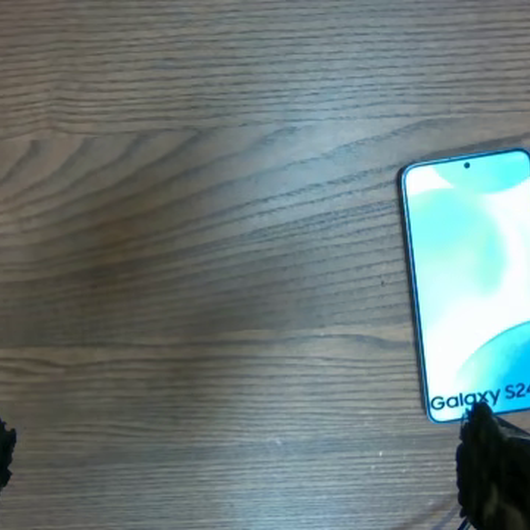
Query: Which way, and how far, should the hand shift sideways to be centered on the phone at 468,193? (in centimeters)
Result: right: 13.1 centimeters
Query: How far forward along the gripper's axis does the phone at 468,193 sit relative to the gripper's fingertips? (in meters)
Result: about 0.192 meters
